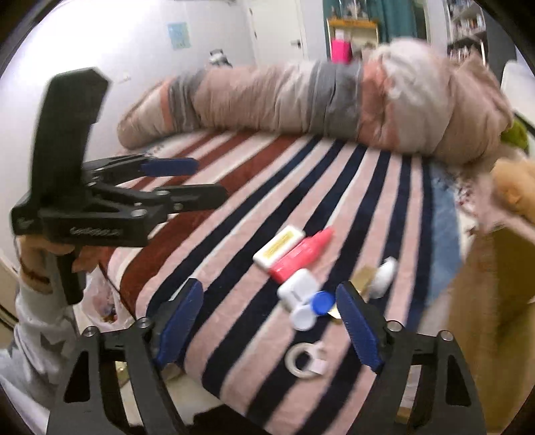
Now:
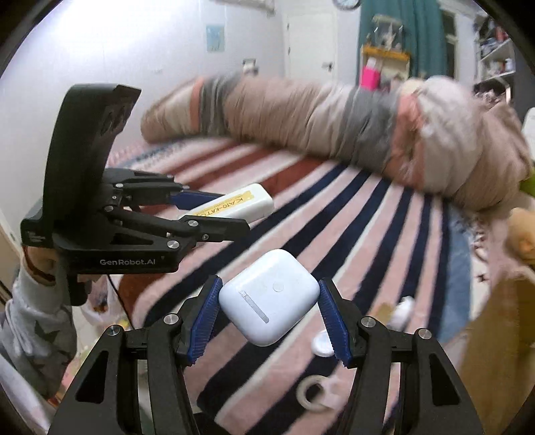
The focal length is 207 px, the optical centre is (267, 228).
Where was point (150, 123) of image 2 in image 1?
[126, 131]
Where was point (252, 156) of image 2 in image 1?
[228, 144]
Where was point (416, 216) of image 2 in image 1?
[395, 178]
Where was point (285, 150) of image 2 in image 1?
[259, 133]
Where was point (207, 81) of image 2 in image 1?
[175, 79]
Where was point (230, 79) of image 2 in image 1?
[197, 73]
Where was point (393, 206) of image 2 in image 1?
[369, 171]
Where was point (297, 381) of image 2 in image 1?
[286, 350]
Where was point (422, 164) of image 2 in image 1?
[394, 125]
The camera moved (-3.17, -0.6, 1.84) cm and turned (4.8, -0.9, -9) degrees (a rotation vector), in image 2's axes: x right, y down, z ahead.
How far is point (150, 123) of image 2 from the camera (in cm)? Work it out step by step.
In image 1: (126, 131)
Lens distortion: too large to triangulate
Estimated depth ≈ 70.8 cm
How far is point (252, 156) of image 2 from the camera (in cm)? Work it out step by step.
In image 1: (228, 144)
Lens distortion: too large to triangulate
Estimated depth ≈ 62.1 cm
